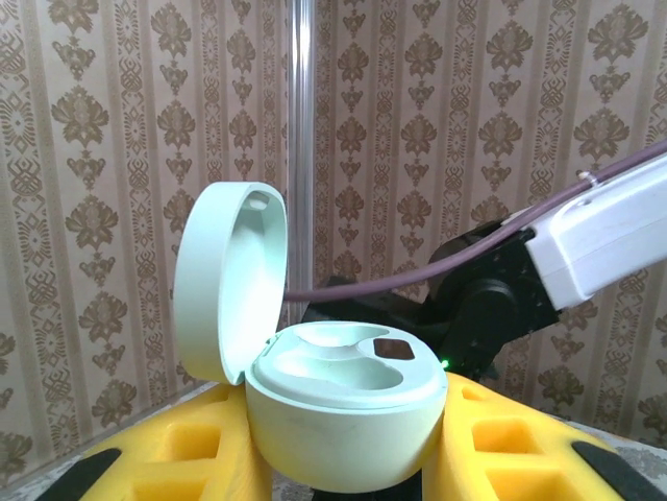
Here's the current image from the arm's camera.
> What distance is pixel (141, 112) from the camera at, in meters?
roughly 0.577 m
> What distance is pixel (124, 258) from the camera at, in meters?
roughly 0.588 m
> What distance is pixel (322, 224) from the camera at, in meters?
roughly 0.883 m
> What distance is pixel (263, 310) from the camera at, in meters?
roughly 0.102 m
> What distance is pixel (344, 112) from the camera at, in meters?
roughly 0.807 m
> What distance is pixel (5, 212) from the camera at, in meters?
roughly 0.461 m
